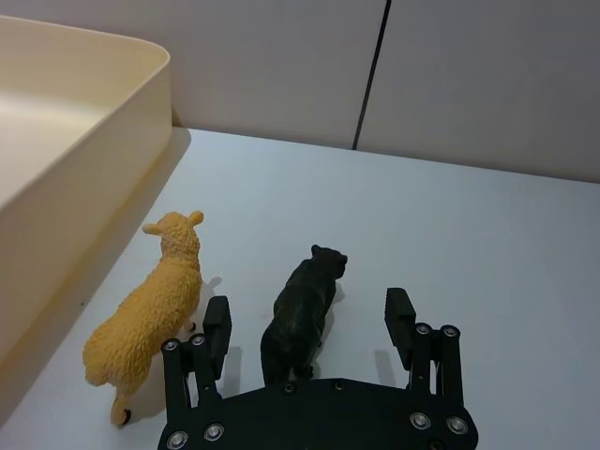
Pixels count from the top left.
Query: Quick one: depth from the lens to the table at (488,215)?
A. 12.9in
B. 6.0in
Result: A. 12.9in
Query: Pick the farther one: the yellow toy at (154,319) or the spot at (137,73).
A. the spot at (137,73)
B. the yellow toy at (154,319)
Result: A. the spot at (137,73)
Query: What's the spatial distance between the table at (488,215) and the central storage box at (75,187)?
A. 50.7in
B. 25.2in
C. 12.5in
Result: C. 12.5in
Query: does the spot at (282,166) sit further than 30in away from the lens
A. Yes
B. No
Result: B. No
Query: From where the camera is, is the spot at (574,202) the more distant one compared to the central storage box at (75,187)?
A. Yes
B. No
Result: A. Yes
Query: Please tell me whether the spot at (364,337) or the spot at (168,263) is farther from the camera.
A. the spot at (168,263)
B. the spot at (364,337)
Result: B. the spot at (364,337)
